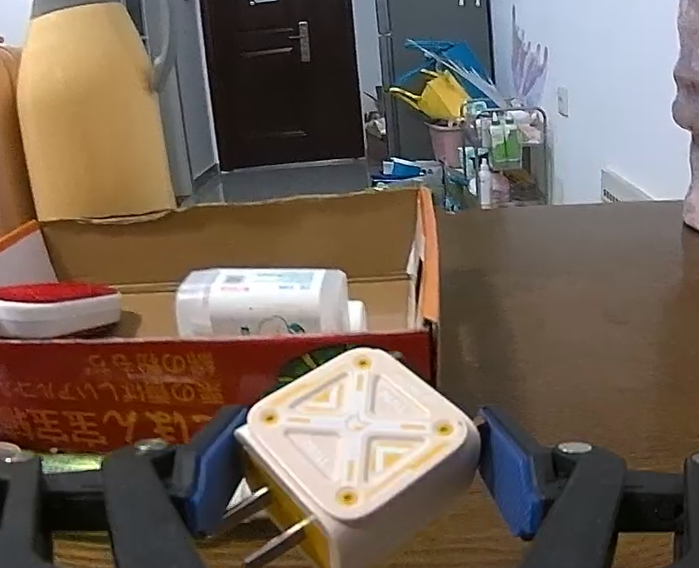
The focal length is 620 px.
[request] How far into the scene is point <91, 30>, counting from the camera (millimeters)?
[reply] 482
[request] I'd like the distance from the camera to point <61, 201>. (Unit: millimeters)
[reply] 516
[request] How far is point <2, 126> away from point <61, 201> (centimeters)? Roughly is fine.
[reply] 10
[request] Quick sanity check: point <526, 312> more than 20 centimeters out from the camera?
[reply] yes
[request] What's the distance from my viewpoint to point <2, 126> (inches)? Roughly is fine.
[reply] 20
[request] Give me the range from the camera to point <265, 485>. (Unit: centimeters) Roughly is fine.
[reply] 12
